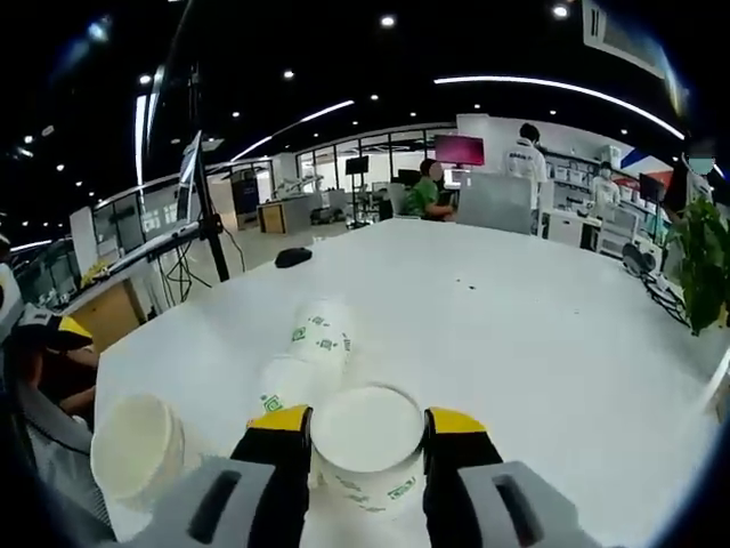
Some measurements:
### Is the upright paper cup at (368, 440) at a shallower depth than the bench at (548, 331)? (yes/no)
Yes

### Which is nearer to us in this shot, point (176, 349) or point (404, 411)?
Pretty sure it's point (404, 411).

### How far apart are the bench at (548, 331) and the upright paper cup at (368, 440) in real space, point to point (cm)?
It's about 31.2 centimeters.

### Say whether point (302, 379) sits closer to the lens than point (446, 209) does. (yes/no)
Yes

